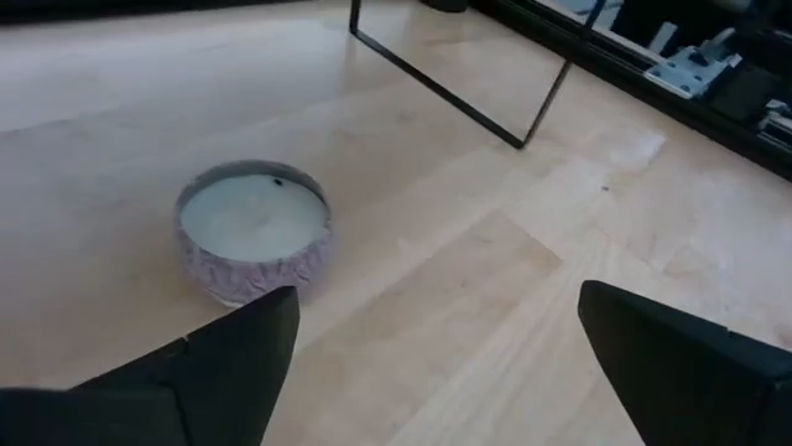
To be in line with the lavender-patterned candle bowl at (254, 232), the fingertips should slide 2.6 in left.
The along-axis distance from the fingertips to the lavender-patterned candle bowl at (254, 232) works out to 1.8 in.
